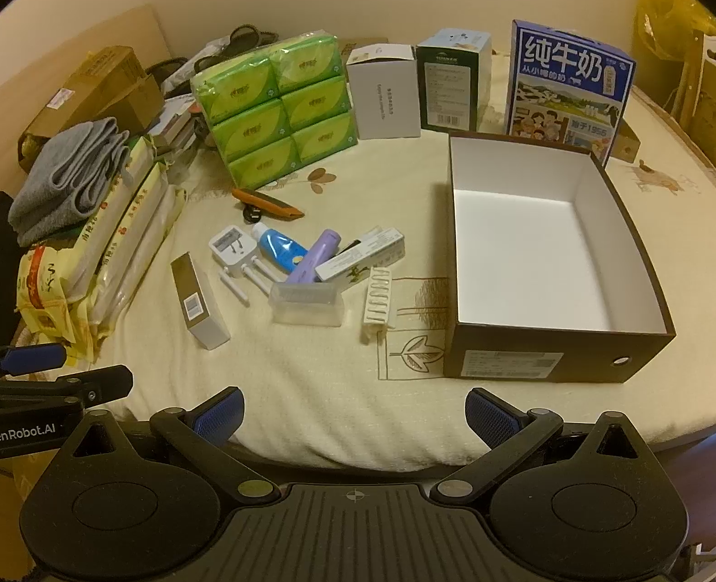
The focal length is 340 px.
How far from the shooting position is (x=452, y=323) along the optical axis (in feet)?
0.978

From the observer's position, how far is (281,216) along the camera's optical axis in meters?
0.569

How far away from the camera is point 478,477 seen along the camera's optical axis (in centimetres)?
5.8

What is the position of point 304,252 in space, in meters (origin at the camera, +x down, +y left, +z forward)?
(-0.056, 0.077, 0.490)

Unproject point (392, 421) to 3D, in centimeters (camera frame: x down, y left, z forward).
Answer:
(14.0, -3.8, 34.9)

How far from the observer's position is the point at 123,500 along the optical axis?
4.2 centimetres

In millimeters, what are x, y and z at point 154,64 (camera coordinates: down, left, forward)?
(-933, 813, 968)

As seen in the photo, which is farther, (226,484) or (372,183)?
(372,183)

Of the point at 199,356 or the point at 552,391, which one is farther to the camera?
the point at 199,356

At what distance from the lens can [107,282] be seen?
1.474 ft

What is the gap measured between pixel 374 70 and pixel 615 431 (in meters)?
0.670

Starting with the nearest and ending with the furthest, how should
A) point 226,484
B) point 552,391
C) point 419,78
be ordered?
point 226,484
point 552,391
point 419,78

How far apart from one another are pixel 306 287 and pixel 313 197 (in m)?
0.242

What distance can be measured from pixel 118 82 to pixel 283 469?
1.023 m

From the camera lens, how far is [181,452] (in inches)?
2.54

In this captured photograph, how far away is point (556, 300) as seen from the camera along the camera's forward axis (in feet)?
1.329

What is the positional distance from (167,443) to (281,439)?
12.55 inches

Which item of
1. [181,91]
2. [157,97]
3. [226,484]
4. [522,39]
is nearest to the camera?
[226,484]

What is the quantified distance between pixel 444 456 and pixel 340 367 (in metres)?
0.157

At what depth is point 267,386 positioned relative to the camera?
390mm

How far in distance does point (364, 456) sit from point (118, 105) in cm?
84.6

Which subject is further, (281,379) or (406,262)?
(406,262)

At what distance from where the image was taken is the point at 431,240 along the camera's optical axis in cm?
49.2
